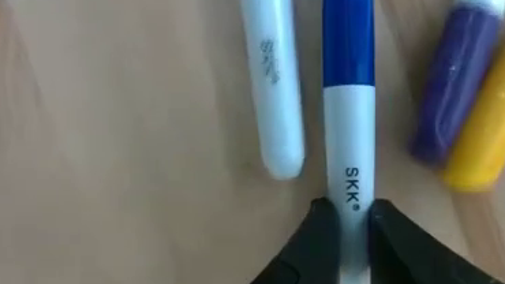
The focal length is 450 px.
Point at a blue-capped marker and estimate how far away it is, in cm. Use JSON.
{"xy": [350, 29], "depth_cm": 9.9}
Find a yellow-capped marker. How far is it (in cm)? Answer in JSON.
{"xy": [498, 122], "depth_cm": 10.3}
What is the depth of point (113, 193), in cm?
11.3
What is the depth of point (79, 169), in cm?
11.2
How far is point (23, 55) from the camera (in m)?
0.111
